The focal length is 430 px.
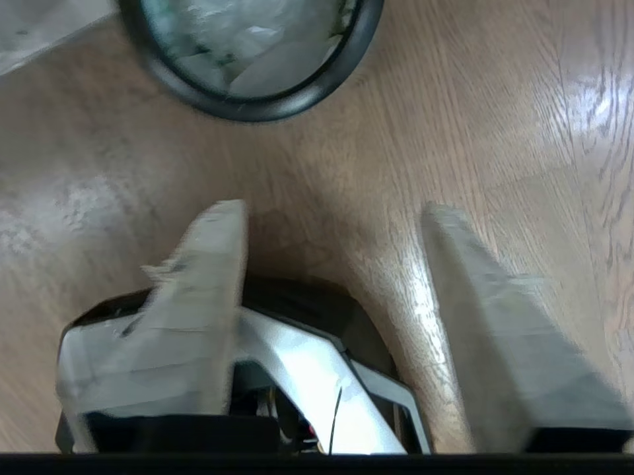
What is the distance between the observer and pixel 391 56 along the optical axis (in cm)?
62.4

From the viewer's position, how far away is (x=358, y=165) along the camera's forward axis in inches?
26.89

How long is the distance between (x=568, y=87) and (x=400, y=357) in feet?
1.659

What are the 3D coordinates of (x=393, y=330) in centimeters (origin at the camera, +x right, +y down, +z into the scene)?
(13.5, 16.8, 77.3)

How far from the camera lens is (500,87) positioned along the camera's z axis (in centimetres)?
61.9

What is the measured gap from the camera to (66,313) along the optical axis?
875mm

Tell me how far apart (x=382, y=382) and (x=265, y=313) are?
0.193 meters

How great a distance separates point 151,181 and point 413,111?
454mm

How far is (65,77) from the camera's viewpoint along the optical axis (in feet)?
2.257

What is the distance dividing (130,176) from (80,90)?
0.522 feet

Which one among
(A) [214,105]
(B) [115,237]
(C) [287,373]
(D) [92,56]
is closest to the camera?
(A) [214,105]

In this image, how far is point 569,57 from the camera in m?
0.596

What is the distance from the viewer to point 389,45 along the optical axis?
0.620 metres

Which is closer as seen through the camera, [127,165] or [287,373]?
[287,373]

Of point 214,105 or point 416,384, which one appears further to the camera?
point 416,384

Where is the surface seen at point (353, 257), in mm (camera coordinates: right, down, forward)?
(61, 35, 740)

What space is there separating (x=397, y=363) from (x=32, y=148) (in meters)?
0.771

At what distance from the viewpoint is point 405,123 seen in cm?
65.3

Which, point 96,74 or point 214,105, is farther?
point 96,74

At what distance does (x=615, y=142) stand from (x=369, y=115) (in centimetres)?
34.3

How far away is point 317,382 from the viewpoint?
55.3cm

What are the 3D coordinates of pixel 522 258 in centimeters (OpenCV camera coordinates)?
(32.3, 3.4, 68.9)

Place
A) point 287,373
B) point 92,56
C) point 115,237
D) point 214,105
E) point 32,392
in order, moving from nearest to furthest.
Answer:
point 214,105 → point 287,373 → point 92,56 → point 115,237 → point 32,392
